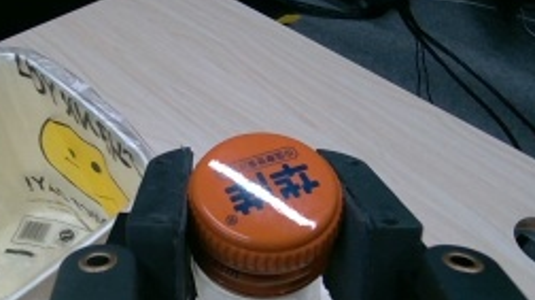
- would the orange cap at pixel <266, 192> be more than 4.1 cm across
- no
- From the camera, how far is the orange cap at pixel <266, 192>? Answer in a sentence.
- Seen from the camera, the orange cap at pixel <266, 192> lies at a depth of 8.2 cm.
